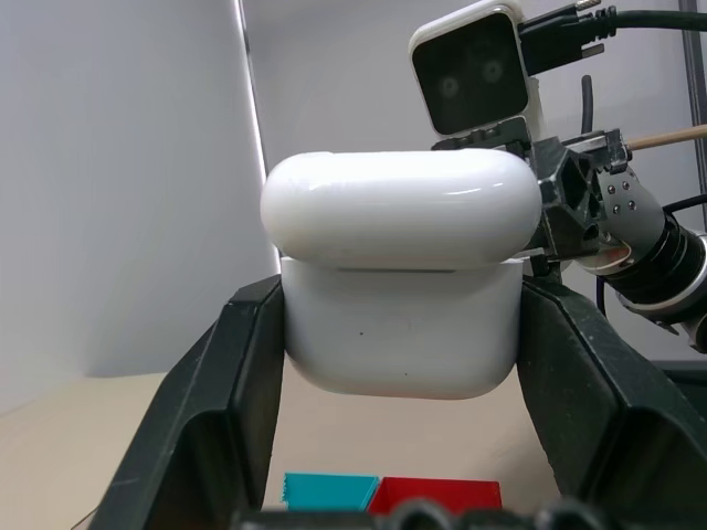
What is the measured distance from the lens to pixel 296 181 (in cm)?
7.8

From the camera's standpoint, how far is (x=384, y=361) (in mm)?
90

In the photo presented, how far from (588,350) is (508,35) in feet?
0.470

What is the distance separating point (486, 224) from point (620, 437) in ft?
0.122

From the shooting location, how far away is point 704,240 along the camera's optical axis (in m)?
0.281

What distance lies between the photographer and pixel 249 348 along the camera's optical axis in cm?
7.0

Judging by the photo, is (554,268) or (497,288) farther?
(554,268)

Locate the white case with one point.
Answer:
(399,331)

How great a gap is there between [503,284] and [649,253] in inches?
9.15

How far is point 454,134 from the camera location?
19.1cm

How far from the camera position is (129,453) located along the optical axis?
5.9cm

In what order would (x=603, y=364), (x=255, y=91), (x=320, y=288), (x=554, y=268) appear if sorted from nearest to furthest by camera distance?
(x=603, y=364) → (x=320, y=288) → (x=554, y=268) → (x=255, y=91)

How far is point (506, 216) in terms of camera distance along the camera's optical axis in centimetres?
7.2

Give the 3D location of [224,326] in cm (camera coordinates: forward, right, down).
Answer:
(7.5, -2.3, 1.0)

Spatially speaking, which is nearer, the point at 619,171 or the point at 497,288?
the point at 497,288

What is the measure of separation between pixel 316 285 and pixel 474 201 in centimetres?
3.6

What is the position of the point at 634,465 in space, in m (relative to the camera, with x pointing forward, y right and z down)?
(0.063, 0.041, 0.029)

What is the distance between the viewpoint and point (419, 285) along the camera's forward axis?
0.284 feet
